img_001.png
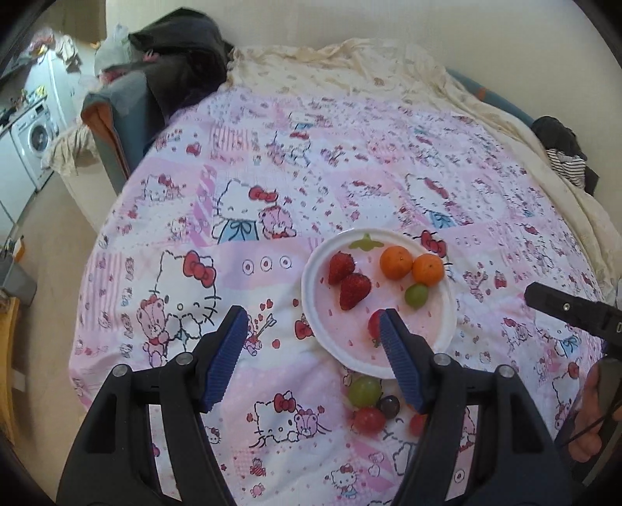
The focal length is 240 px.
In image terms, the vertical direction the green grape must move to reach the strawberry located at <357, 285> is up.
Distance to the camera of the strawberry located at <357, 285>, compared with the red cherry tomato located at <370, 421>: farther.
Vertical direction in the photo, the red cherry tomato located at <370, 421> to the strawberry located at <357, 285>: up.
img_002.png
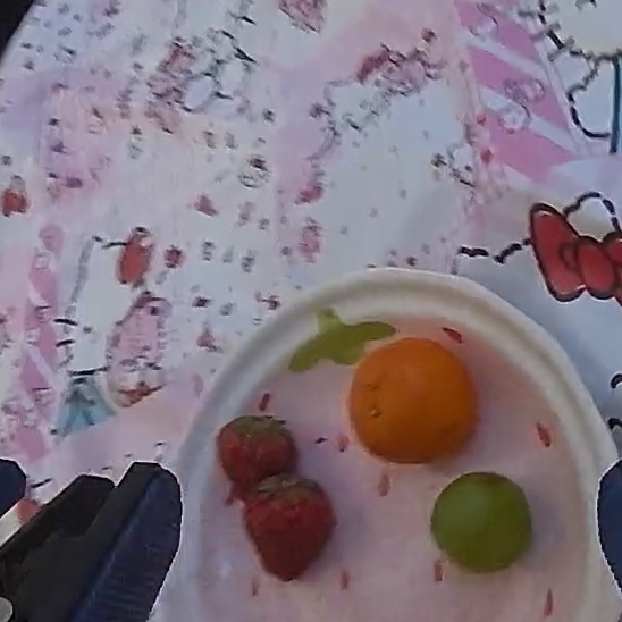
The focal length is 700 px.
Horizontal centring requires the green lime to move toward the left.
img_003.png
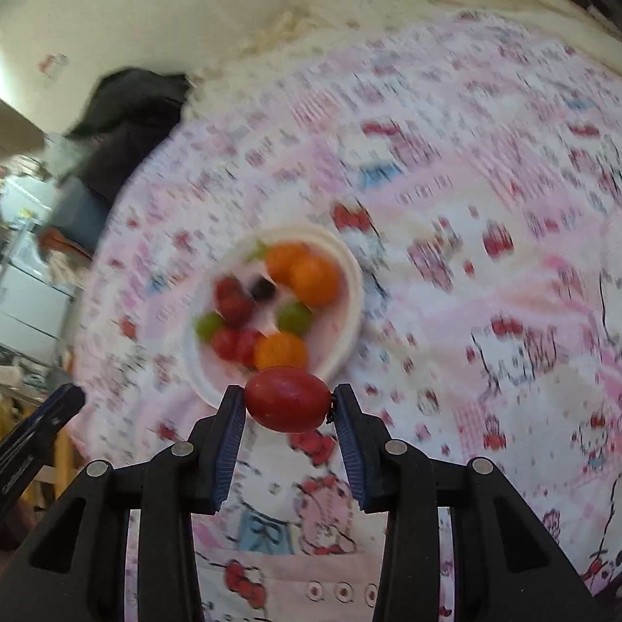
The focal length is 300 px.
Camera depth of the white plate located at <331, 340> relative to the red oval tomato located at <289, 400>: farther.
